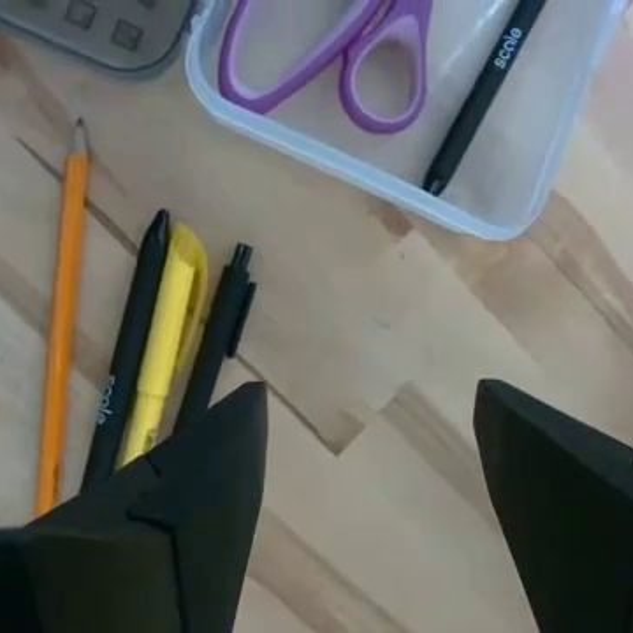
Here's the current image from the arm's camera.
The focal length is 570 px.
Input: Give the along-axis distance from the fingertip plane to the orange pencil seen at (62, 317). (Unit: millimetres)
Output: 97 millimetres
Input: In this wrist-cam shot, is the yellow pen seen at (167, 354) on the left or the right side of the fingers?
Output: left
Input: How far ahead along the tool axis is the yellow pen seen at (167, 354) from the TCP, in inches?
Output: 3.7 inches
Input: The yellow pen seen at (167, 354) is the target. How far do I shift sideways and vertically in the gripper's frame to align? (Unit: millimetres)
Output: left by 71 millimetres, down by 30 millimetres
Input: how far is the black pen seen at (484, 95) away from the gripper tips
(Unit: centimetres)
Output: 16.6 centimetres
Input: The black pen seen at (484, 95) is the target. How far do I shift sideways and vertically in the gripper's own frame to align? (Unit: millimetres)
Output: right by 50 millimetres, up by 58 millimetres
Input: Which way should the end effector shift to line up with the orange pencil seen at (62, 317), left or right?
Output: left
